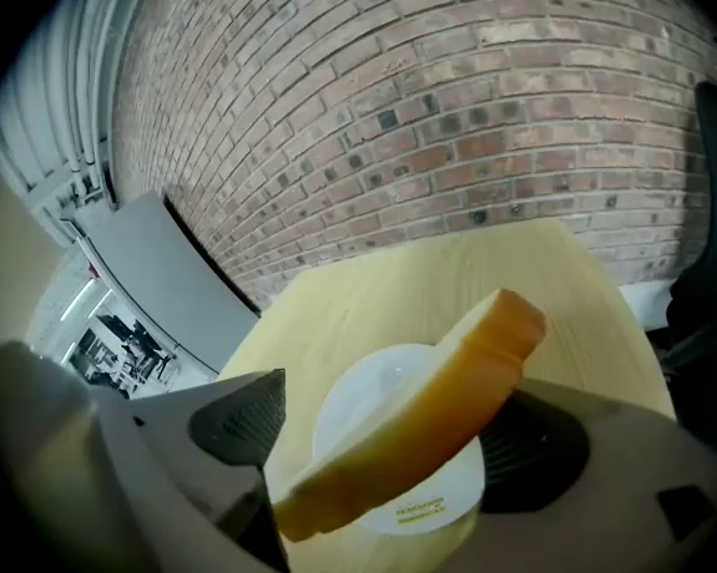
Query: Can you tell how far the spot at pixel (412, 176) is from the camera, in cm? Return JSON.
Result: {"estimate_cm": 43.3}
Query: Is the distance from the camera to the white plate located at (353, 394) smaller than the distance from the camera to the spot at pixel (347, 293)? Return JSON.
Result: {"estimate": true}
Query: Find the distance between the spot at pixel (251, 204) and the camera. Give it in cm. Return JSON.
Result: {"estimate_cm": 70.9}
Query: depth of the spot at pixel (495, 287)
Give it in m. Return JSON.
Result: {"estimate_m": 0.203}
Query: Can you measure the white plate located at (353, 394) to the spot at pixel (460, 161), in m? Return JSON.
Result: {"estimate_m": 0.509}
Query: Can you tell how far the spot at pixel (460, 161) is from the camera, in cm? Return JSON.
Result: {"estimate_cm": 35.8}
